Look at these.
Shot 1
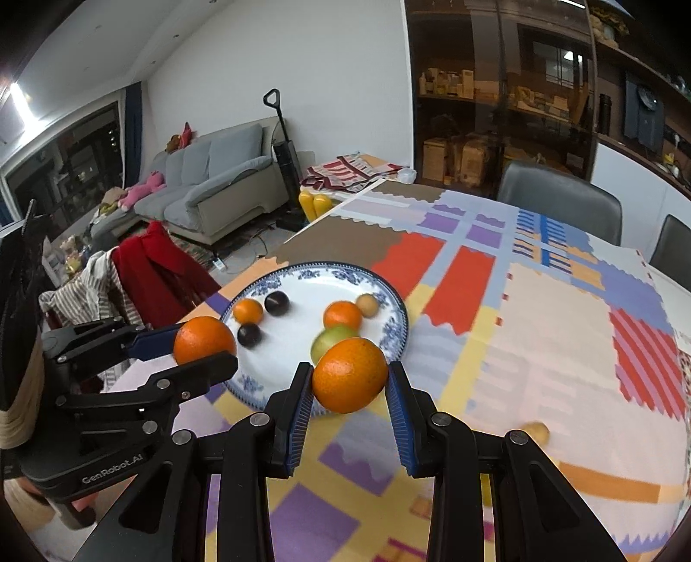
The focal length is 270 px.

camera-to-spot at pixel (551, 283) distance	0.32 m
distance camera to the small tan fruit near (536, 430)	0.16 m
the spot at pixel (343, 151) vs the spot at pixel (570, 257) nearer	The spot at pixel (570, 257)
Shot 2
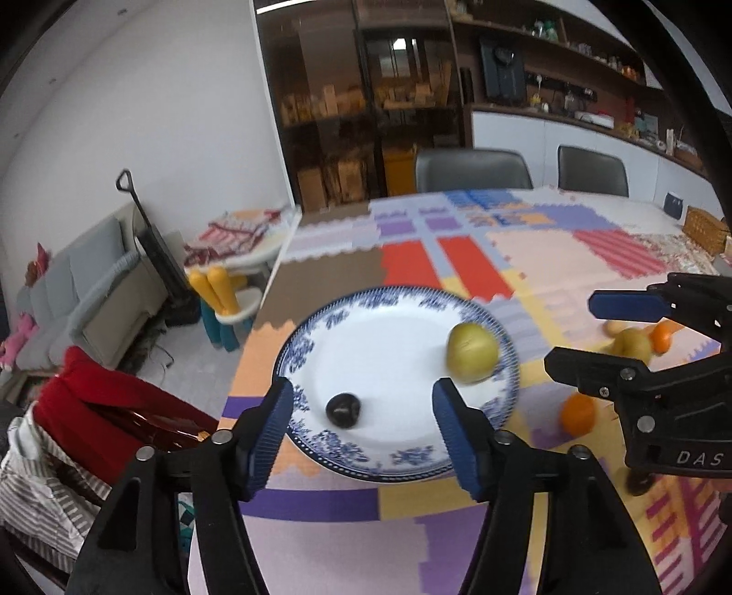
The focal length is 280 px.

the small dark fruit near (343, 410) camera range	0.20 m
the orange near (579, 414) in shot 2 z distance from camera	0.15 m
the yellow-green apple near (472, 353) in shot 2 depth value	0.19 m
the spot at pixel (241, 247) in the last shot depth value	1.18 m
